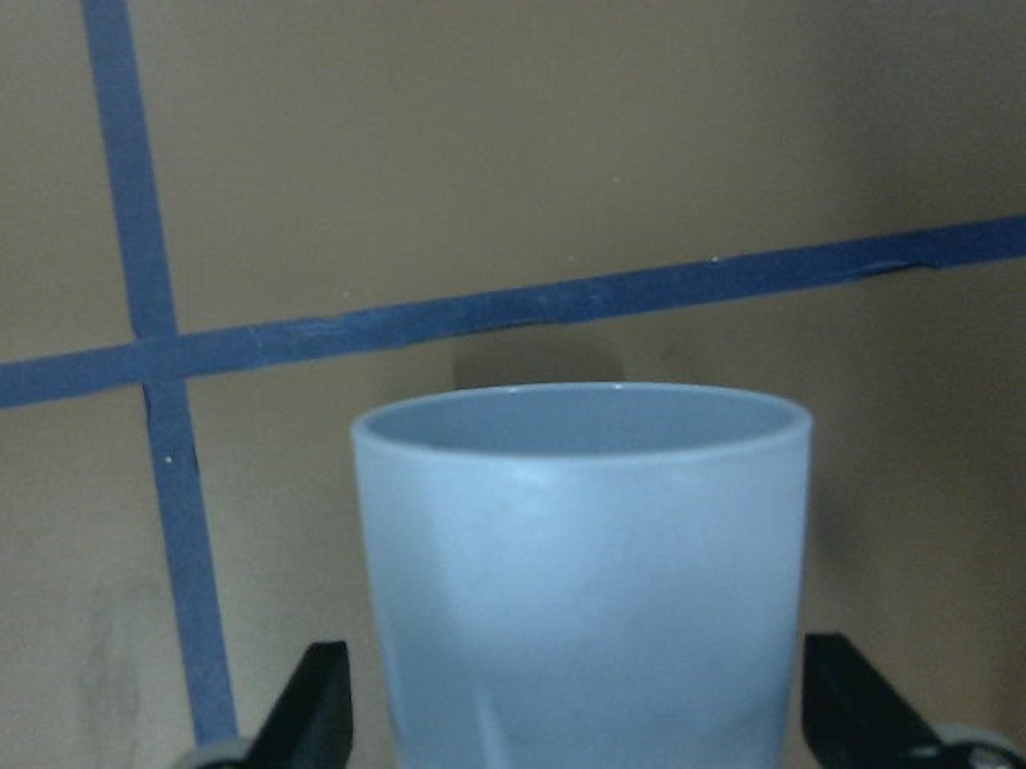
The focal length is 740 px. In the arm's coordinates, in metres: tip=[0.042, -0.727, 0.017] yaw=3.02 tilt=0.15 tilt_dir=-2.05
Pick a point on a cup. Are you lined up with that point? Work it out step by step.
Cup: pixel (585, 577)
Where the gripper would land: (571, 654)
Offset right in the image ≈ -0.002 m
Offset up in the image ≈ 0.027 m
Image right, in the arm's axes = (cos(yaw), sin(yaw)) = (cos(3.02), sin(3.02)) = (-0.993, 0.121)
Image up, in the arm's axes = (-sin(yaw), cos(yaw)) = (-0.121, -0.993)
Move = offset right · image right + offset up · image up = -0.002 · (-0.993, 0.121) + 0.027 · (-0.121, -0.993) = (-0.001, -0.027) m
Goal = tip + move = (0.042, -0.727) + (-0.001, -0.027) = (0.041, -0.754) m
Distance to move = √((-0.001)² + (-0.027)²) = 0.027 m
Lined up (within 0.02 m)? 0.027 ≥ 0.02, so no
